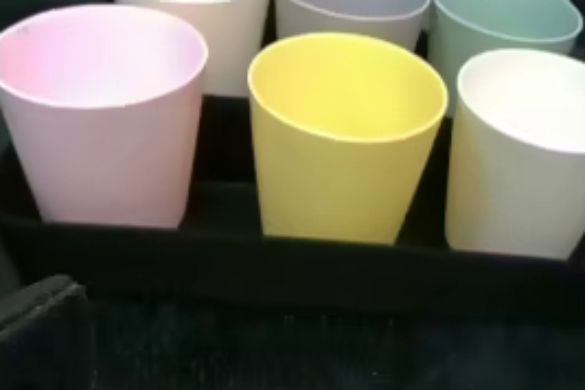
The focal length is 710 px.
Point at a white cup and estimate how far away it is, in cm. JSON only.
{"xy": [544, 150], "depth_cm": 25.1}
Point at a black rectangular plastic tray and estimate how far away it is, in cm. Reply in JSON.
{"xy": [340, 277], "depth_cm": 27.0}
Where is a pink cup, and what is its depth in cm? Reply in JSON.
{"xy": [99, 115], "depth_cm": 23.6}
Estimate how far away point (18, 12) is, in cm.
46.0
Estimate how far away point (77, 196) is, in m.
0.258
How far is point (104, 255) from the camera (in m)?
0.257
